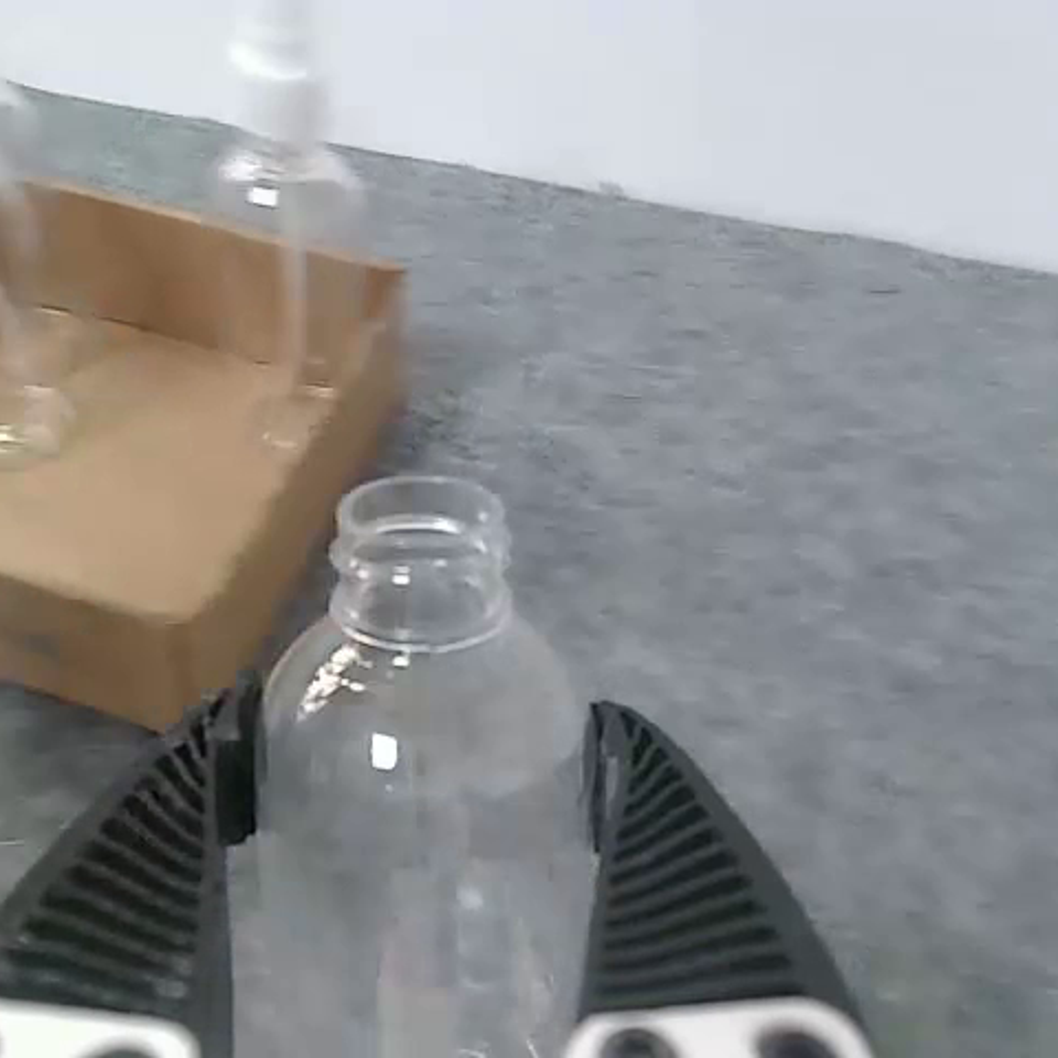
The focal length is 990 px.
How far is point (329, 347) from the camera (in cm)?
39.1
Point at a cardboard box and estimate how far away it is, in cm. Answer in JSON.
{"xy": [150, 527], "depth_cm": 37.4}
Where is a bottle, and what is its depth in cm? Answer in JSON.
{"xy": [426, 860], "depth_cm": 11.9}
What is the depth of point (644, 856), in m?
0.101
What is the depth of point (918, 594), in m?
0.377
